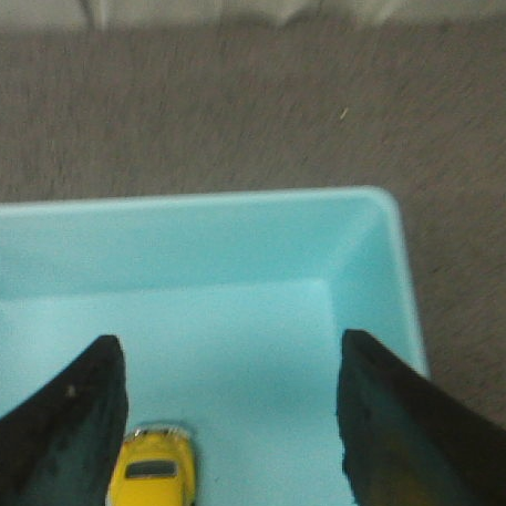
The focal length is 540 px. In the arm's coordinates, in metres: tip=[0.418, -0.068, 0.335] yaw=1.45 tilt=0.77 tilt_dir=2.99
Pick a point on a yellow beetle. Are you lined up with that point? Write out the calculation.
Yellow beetle: at (154, 491)
Spot straight below the gripper: (205, 451)
Offset right in the picture ~ -0.025 m
Offset up in the picture ~ -0.020 m
Picture right, in the arm's axes = (cos(yaw), sin(yaw)) = (cos(1.45), sin(1.45)) = (0.121, 0.993)
Picture up, in the arm's axes = (-sin(yaw), cos(yaw)) = (-0.993, 0.121)
Move = offset right * picture right + offset up * picture up = -0.025 * (0.121, 0.993) + (-0.020) * (-0.993, 0.121) = (0.017, -0.027) m
Goal = tip + move = (0.418, -0.068) + (0.017, -0.027) = (0.435, -0.095) m
Length of the move = sqrt(0.017**2 + (-0.027)**2) = 0.032 m
Lined up (within 0.02 m)? 0.032 >= 0.02, so no
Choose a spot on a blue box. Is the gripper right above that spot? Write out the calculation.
Blue box: at (229, 292)
Spot straight below the gripper: (205, 451)
Offset right in the picture ~ 0.012 m
Offset up in the picture ~ 0.094 m
Picture right, in the arm's axes = (cos(yaw), sin(yaw)) = (cos(1.45), sin(1.45)) = (0.121, 0.993)
Picture up, in the arm's axes = (-sin(yaw), cos(yaw)) = (-0.993, 0.121)
Move = offset right * picture right + offset up * picture up = 0.012 * (0.121, 0.993) + 0.094 * (-0.993, 0.121) = (-0.092, 0.023) m
Goal = tip + move = (0.418, -0.068) + (-0.092, 0.023) = (0.326, -0.045) m
Length of the move = sqrt((-0.092)**2 + 0.023**2) = 0.095 m
Lined up (within 0.02 m)? 0.095 >= 0.02, so no
